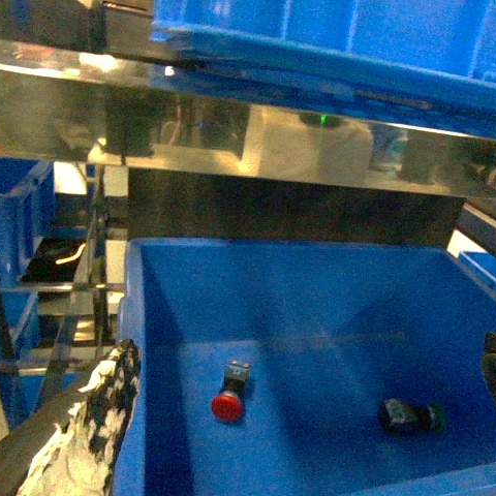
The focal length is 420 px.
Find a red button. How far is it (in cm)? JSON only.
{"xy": [226, 407], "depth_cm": 49.3}
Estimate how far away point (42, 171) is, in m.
0.74
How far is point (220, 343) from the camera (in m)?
0.61
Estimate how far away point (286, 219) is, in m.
0.56
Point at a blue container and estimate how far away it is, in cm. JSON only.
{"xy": [342, 328], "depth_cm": 67.1}
